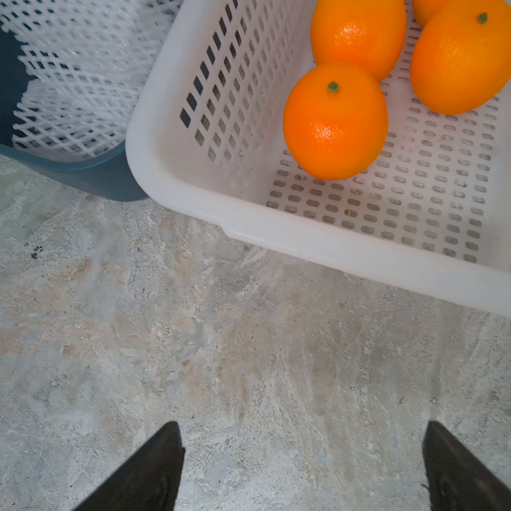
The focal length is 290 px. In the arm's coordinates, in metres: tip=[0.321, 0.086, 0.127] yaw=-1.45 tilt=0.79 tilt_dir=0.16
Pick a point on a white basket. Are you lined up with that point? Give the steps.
White basket: at (388, 260)
Where the gripper would land if lowered straight down: (305, 401)
Gap right in the image: about 0.037 m
Gap up in the image: about 0.061 m
Image right, in the arm's axes = (cos(yaw), sin(yaw)) = (cos(-1.45), sin(-1.45)) = (0.121, -0.993)
Image up, in the arm's axes = (-sin(yaw), cos(yaw)) = (0.993, 0.121)
Move = gap right * image right + gap up * image up = 0.037 * (0.121, -0.993) + 0.061 * (0.993, 0.121) = (0.065, -0.029) m
Goal = tip + move = (0.321, 0.086) + (0.065, -0.029) = (0.386, 0.057) m
Length of the move = sqrt(0.065^2 + (-0.029)^2) = 0.071 m
Lined up (within 0.02 m)? 0.071 >= 0.02, so no
